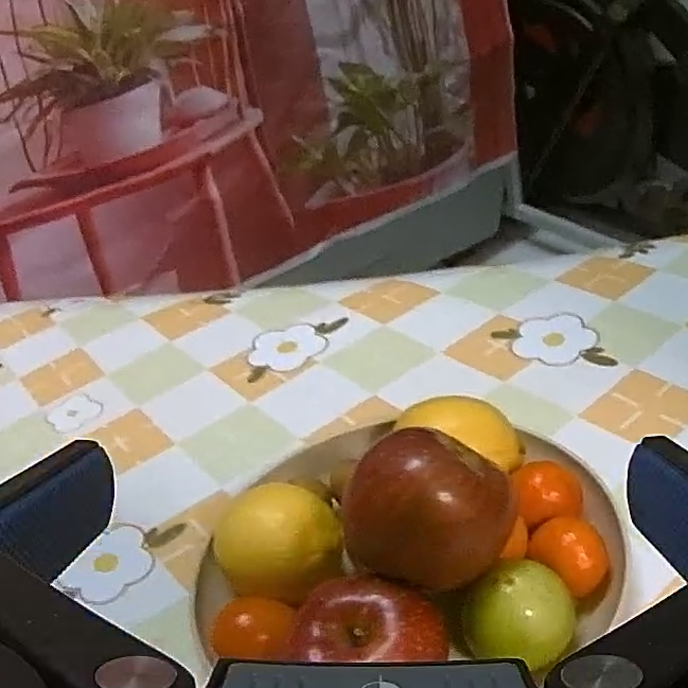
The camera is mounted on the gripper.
Operator: If a curtain were drawn across the photo starting from the left edge, would the green fruit near (518, 609) be hidden before the centre is?
Robot: no
Operator: Cutting the print down the middle and keeping only the left piece, would you still have most of the green fruit near (518, 609)?
Robot: no
